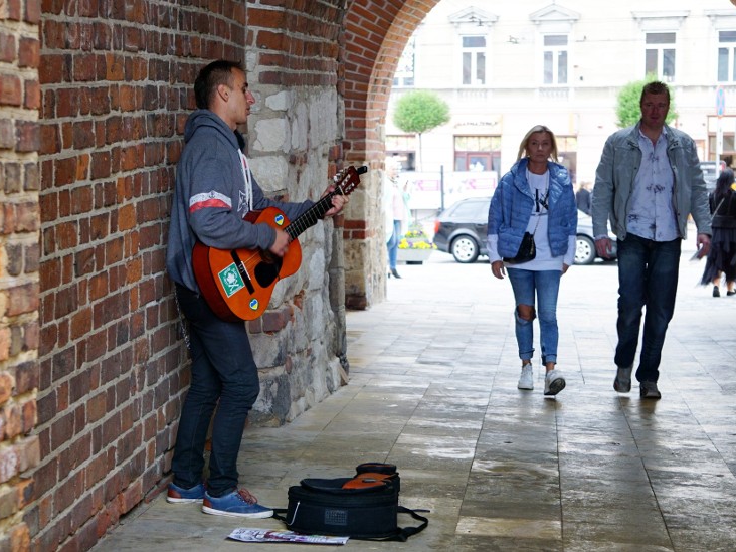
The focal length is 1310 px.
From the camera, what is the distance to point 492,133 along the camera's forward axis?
42302mm

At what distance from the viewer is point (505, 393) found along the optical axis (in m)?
7.92

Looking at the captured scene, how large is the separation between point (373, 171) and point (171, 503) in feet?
28.4

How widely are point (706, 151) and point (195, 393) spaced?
36.9 metres

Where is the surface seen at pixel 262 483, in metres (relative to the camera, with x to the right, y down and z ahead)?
(-0.43, 0.86, 5.42)

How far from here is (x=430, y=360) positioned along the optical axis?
9444mm

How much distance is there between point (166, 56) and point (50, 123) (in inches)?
52.4

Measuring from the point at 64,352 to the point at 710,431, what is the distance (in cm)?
386

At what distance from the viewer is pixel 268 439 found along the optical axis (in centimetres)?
630

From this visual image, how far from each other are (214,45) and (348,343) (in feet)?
15.6

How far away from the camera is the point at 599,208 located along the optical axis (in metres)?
7.66

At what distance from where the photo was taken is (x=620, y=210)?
297 inches

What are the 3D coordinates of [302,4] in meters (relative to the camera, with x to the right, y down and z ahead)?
(-0.36, -1.46, 7.08)

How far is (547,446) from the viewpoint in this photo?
6.26 m

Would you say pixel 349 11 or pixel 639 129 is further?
pixel 349 11

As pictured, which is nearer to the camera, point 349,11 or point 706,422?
point 706,422

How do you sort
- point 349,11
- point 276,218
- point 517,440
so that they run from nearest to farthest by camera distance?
point 276,218, point 517,440, point 349,11

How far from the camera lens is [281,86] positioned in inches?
262

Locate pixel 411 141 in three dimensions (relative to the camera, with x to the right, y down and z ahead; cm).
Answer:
(145, -446, 4349)

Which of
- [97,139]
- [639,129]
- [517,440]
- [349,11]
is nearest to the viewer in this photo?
[97,139]

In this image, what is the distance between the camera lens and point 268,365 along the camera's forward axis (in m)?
6.60

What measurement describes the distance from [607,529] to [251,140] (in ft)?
9.12

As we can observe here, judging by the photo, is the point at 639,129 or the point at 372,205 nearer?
the point at 639,129
